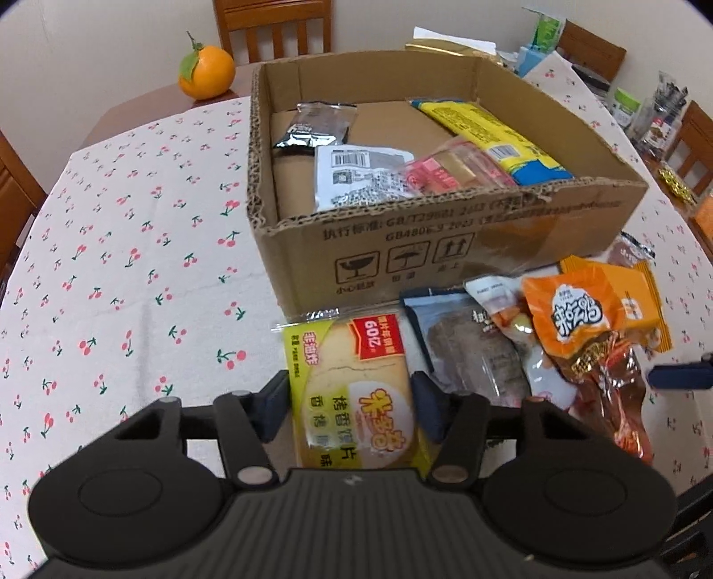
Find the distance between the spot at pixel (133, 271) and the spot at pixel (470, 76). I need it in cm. 39.1 centimeters
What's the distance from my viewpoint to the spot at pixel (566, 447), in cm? 6.1 centimeters
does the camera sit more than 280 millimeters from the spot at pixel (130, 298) no
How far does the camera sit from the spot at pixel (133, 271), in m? 0.203 meters
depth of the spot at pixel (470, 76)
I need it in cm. 30.3 centimeters
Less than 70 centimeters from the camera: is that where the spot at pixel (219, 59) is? yes
